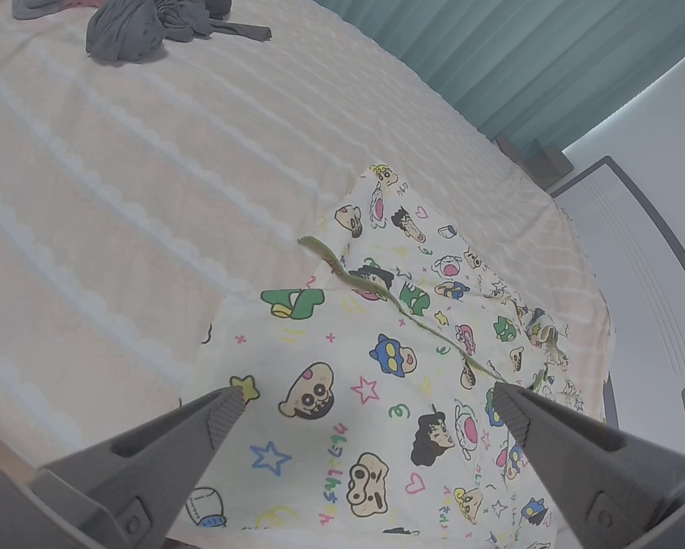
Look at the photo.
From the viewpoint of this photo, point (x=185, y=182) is 22.5 centimetres away.
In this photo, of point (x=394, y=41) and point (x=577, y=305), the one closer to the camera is point (x=577, y=305).
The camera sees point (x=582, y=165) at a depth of 105.3 centimetres.
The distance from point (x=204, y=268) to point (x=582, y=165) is 176.8 centimetres.
